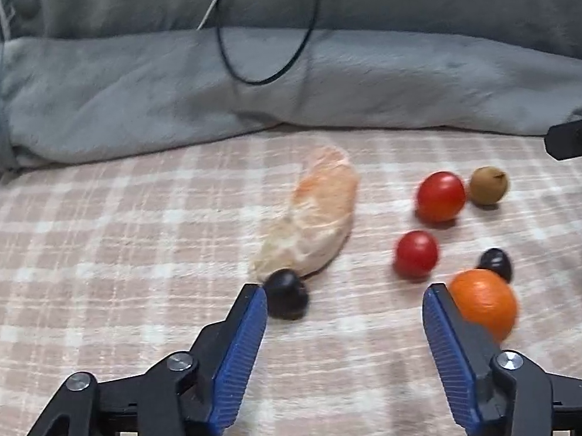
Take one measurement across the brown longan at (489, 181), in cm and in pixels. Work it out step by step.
True size ≈ 2.7 cm
Edges: (489, 166), (489, 205)
Apparent size = 205 - 166 = 39 px
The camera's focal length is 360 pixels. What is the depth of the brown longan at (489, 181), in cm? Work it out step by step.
Distance from the camera = focal length · true size / apparent size = 360 · 2.7 / 39 = 24.9 cm
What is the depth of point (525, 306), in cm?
18.8
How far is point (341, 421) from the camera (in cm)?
13.3
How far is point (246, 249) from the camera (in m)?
0.193
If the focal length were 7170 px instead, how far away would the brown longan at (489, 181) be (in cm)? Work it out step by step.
Distance from the camera = focal length · true size / apparent size = 7170 · 2.7 / 39 = 496.4 cm
